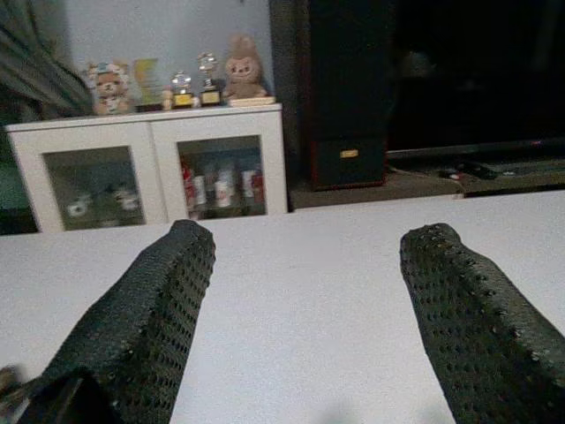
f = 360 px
From where the picture was taken, the spot at pixel <146, 373> is about 64 millimeters away.
The camera is separated from the spot at pixel <146, 322> by 62 millimeters.
The picture puts the spot at pixel <26, 362> at a depth of 322 millimeters.
The depth of the spot at pixel <463, 321> is 72 millimeters.
Straight-line distance, the spot at pixel <502, 284> to the spot at pixel <146, 373>: 69 millimeters.
The distance of the spot at pixel <26, 362> from the spot at pixel <463, 321> is about 383 millimeters.
Between the spot at pixel <241, 123> and the spot at pixel <471, 193>, the distance is 778 millimeters.
